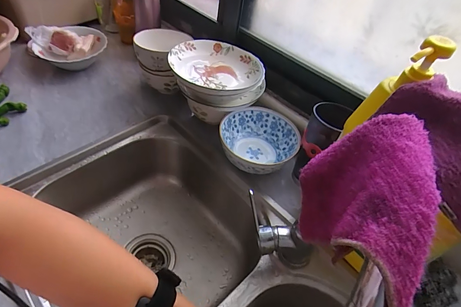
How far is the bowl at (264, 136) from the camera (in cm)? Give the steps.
Edges: (220, 139), (301, 139)
True size: about 15.6 cm
Size in pixels = 301 - 220 = 81 px
Focal length: about 300 px
Depth = focal length * true size / size in pixels = 300 * 15.6 / 81 = 57.8 cm
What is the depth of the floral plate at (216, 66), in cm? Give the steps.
Edges: (167, 56), (265, 74)
True size: about 18.9 cm
Size in pixels = sqrt((265 - 167)^2 + (74 - 56)^2) = 100 px
Depth = focal length * true size / size in pixels = 300 * 18.9 / 100 = 56.7 cm
